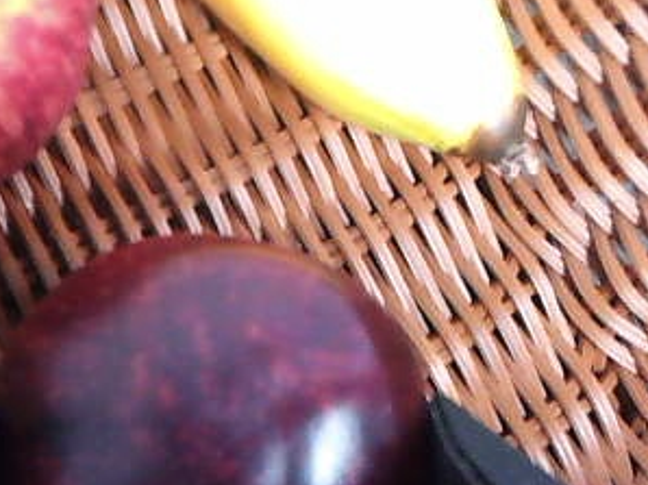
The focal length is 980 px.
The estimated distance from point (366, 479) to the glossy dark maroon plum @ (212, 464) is 0.016 metres.
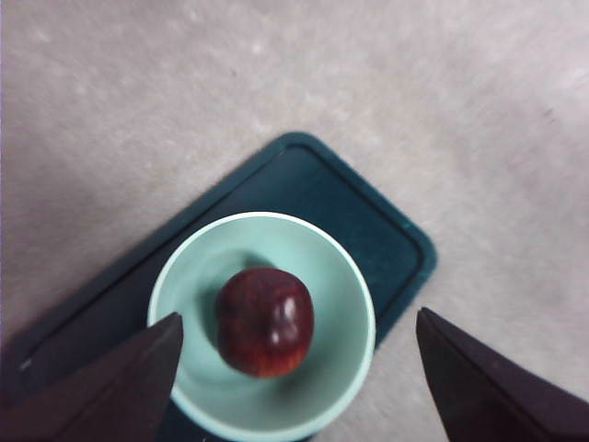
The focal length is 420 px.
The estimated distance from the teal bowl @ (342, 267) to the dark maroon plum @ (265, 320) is 0.059 metres.
